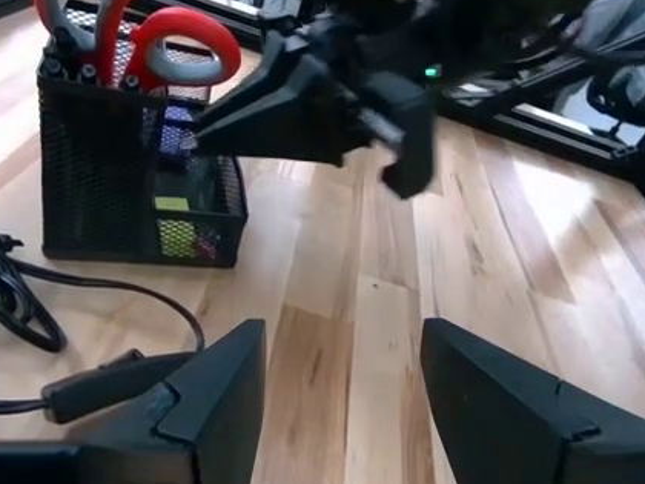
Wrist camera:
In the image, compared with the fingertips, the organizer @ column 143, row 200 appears higher.
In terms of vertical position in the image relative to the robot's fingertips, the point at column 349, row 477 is further down.
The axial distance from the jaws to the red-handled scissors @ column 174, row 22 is 9.9 centimetres.
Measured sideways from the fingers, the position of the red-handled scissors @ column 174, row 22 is 5.8 centimetres left.
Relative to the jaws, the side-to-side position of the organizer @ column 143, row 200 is 9.3 centimetres left.
